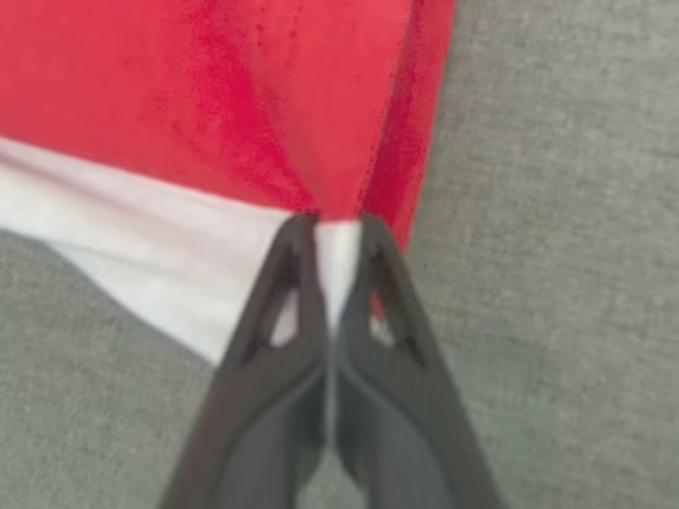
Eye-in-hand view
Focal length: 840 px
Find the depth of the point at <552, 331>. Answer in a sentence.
That's 14.5 cm.
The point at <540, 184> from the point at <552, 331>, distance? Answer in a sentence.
It's about 2.6 cm.
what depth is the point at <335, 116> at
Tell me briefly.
Somewhere near 14.1 cm.
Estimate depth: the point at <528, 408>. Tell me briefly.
Somewhere near 14.5 cm.
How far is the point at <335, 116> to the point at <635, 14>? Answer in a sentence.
The distance is about 5.6 cm.
